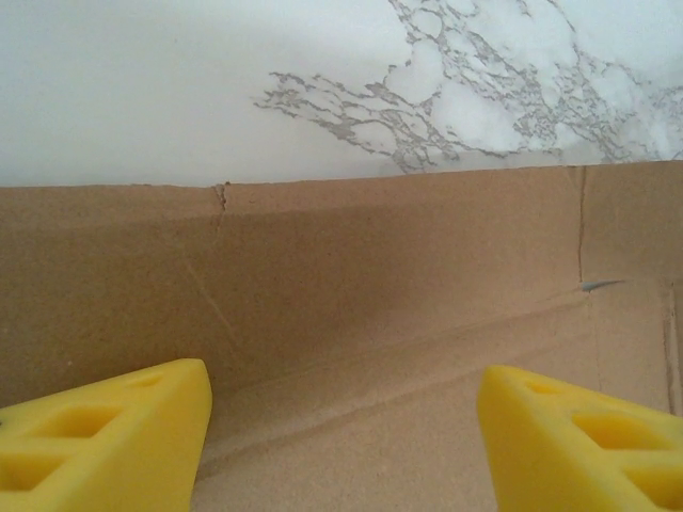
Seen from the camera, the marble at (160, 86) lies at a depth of 4 inches.
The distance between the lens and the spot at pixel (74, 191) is 3 inches.
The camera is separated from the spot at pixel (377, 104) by 5 inches.
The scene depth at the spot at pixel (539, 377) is 3 inches.
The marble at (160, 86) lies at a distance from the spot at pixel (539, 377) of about 4 inches.
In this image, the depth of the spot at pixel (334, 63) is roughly 5 inches.
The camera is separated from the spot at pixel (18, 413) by 3 inches.
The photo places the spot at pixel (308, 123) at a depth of 4 inches.
